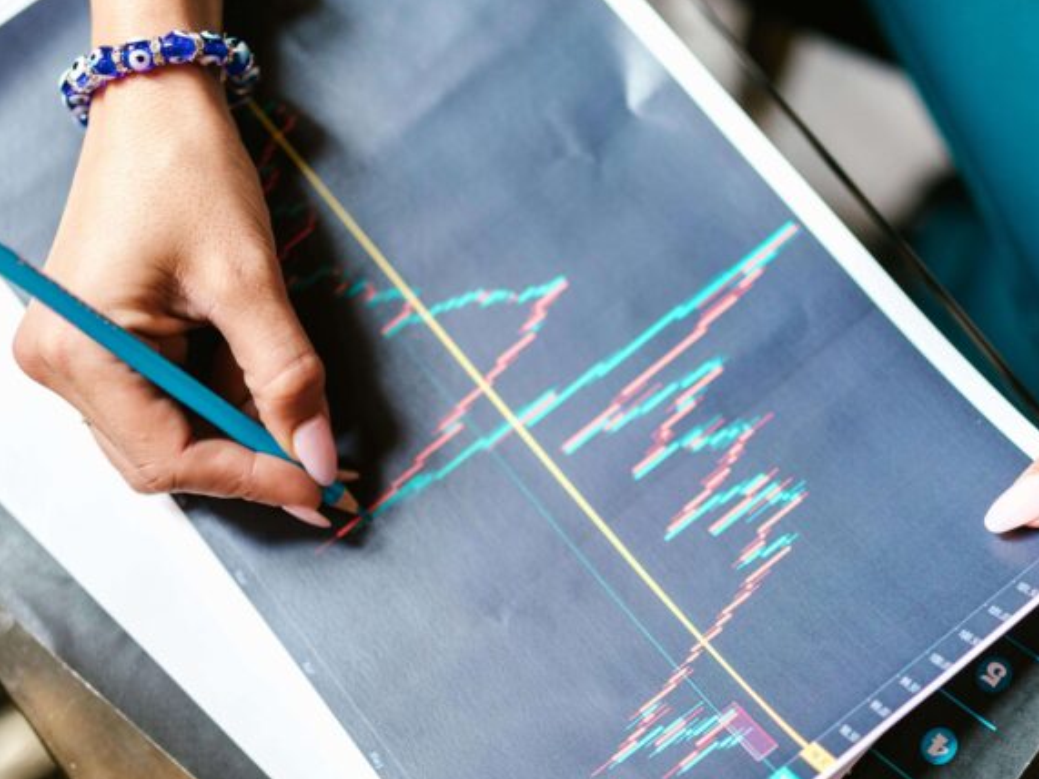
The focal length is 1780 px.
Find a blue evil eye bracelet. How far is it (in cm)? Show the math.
Location: (157, 59)
Endpoints: (62, 77), (253, 53)
Size in the image = √((253 - 62)² + (77 - 53)²) = 193 px
Physical size ≈ 6.2 cm
Distance = focal length × physical size / size in the image = 1780 × 6.2 / 193 = 57.2 cm
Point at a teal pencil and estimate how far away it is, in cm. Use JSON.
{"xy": [84, 317], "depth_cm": 52.0}
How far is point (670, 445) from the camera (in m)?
0.553
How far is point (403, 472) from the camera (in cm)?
55.8
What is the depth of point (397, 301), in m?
0.571
